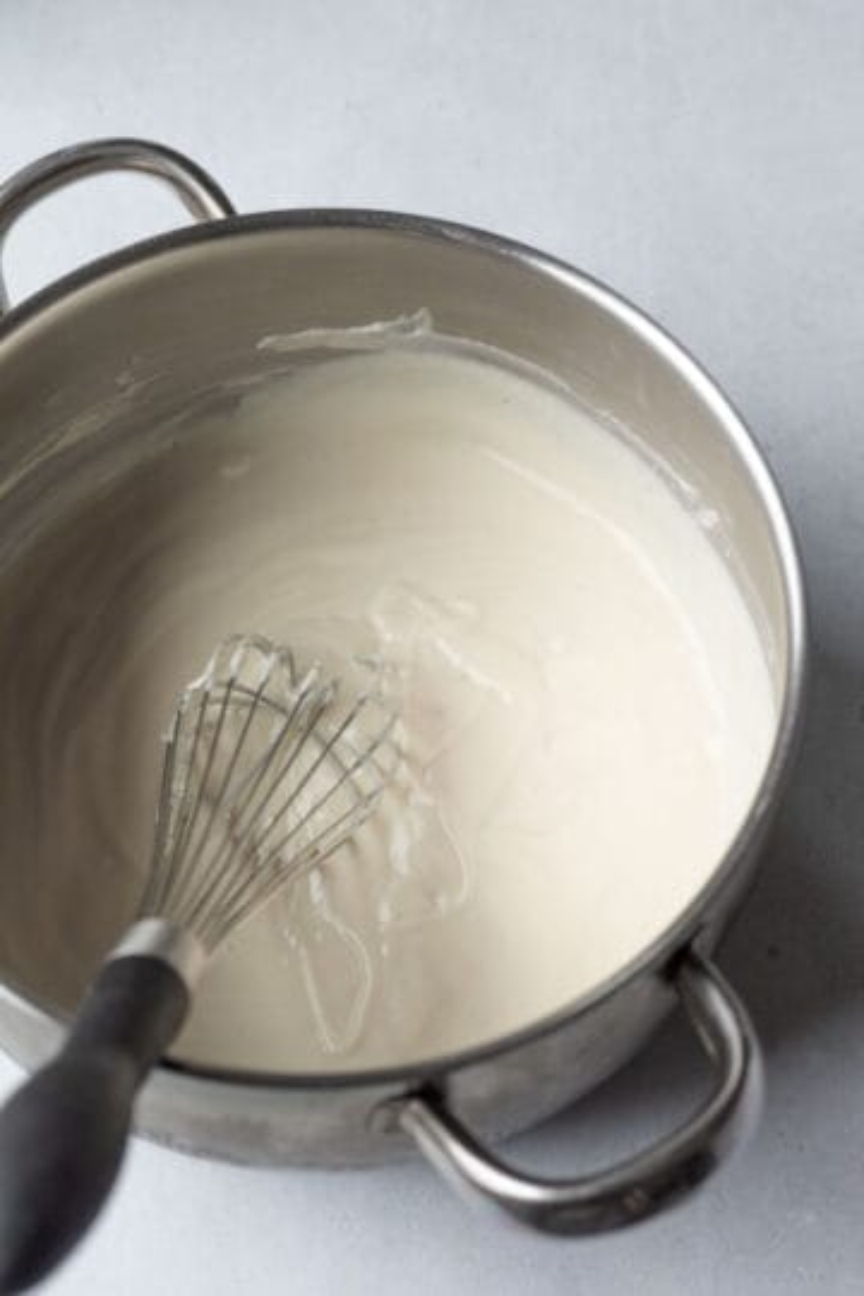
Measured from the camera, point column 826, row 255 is 40.1 in away.
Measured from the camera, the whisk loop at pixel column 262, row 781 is 35.8 in away.
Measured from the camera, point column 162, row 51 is 43.0 in away.
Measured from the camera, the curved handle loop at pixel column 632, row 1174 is 28.1 in away.
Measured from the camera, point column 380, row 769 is 36.0 in away.
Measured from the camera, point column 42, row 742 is 36.9 in away.
